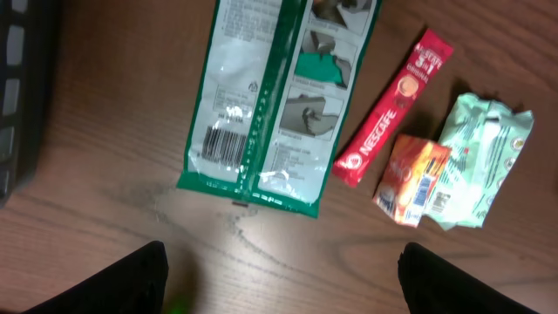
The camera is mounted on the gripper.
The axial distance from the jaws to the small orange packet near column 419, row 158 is 13.8 cm.
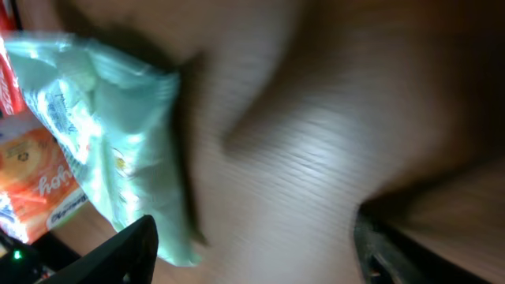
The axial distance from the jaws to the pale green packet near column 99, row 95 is 2.0 cm.
